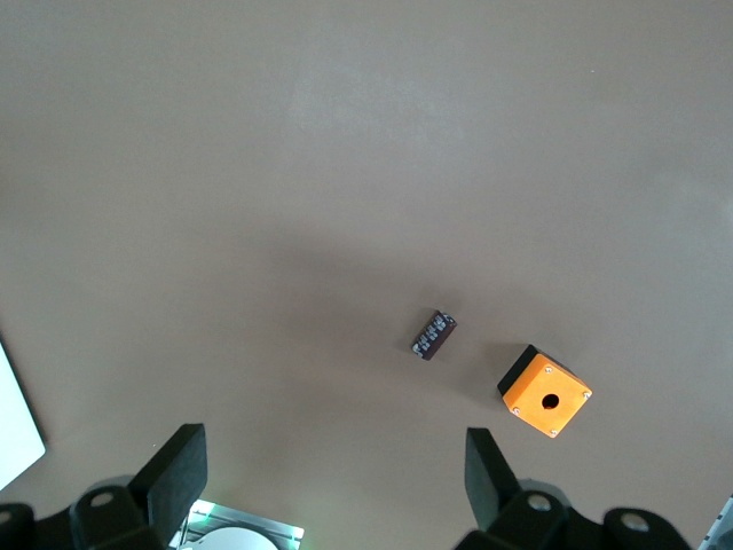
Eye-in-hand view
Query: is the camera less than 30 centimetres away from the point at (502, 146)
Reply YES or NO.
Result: NO
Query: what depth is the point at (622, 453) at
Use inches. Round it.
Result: approximately 25 inches
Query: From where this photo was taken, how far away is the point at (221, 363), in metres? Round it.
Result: approximately 0.61 metres
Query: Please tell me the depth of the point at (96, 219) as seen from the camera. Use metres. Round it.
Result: approximately 0.56 metres
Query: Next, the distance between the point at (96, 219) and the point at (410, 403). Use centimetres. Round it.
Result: approximately 48 centimetres
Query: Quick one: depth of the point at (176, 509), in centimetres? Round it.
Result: approximately 13 centimetres
